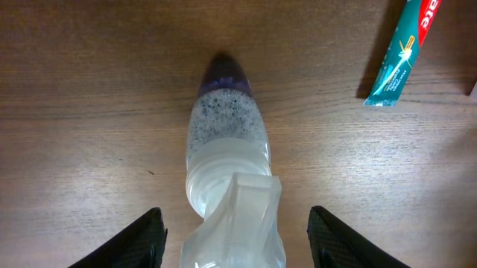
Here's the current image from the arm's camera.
**Question:** State whether the toothpaste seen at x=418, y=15 appears left or right of the gripper. Answer in JSON.
**Answer:** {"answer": "right"}

**Question:** How far does the hand have to reach forward to get level with the toothpaste, in millimetres? Answer in JSON.
**Answer:** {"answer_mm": 134}

